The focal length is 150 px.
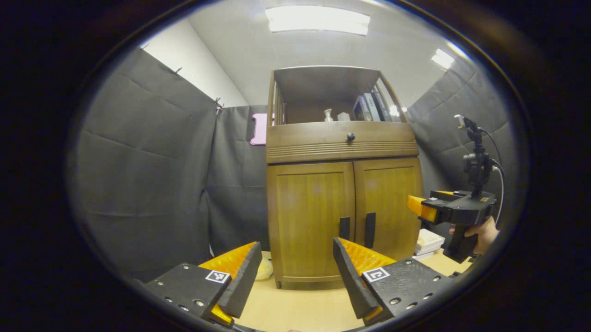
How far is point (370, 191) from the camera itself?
31.3 cm

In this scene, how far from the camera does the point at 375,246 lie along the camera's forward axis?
293 mm

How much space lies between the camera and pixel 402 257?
0.894 ft

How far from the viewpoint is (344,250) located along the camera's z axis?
106mm

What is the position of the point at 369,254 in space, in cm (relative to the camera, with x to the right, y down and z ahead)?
(6.1, 8.0, 9.0)

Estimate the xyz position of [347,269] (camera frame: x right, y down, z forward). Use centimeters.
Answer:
(3.9, 8.4, 7.8)

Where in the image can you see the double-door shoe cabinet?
(344, 202)

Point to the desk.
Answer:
[295,304]

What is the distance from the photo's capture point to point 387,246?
0.945 feet

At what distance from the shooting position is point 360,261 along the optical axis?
0.277 ft

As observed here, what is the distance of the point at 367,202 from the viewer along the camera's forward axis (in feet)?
1.022

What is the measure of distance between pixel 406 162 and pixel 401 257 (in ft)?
1.056

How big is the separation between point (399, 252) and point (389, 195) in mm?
212

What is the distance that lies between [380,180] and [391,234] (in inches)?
6.70

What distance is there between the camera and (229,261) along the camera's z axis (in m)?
0.086
